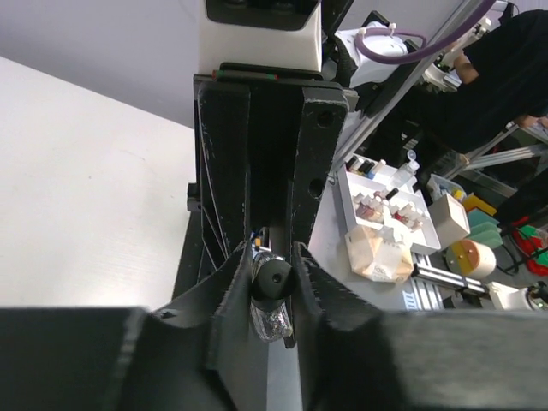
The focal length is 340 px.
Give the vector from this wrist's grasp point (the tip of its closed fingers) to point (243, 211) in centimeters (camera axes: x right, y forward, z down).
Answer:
(-1.4, 1.6, -1.7)

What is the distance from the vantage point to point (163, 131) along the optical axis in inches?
28.36

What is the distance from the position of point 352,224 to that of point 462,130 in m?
1.322

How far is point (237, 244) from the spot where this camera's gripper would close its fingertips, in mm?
25

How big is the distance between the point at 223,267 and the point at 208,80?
0.280 feet

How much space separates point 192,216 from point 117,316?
24.17 inches

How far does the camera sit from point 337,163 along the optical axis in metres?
0.880

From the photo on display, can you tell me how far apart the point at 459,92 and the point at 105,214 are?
1.800 metres

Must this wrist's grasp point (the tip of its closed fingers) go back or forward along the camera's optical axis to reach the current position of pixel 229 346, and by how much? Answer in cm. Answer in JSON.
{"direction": "back", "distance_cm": 7.6}

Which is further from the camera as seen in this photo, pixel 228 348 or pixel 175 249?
pixel 175 249

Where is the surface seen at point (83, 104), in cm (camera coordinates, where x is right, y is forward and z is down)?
(-38.4, 66.4, -21.1)

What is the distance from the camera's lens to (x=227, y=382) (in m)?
0.072

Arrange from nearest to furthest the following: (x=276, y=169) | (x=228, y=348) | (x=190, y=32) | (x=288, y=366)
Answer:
(x=228, y=348)
(x=276, y=169)
(x=288, y=366)
(x=190, y=32)

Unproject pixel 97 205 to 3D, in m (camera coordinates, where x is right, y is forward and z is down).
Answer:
(-0.298, 0.556, -0.009)

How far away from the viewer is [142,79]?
0.721 m

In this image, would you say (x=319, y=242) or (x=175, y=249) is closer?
(x=175, y=249)

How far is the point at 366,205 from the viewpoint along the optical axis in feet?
2.677

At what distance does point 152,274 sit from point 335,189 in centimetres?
51.4

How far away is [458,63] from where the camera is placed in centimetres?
168.7

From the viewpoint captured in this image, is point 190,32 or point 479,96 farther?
point 479,96

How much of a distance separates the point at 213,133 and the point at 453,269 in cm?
249.4

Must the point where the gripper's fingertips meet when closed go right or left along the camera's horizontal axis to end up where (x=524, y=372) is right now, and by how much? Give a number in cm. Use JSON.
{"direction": "right", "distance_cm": 2.5}

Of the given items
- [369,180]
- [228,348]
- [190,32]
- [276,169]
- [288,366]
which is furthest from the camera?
[369,180]

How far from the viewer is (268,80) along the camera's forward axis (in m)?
0.153

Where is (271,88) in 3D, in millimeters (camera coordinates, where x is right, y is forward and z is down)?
(-2, 154, -56)

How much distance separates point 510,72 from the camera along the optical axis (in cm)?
150.4

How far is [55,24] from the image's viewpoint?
637mm
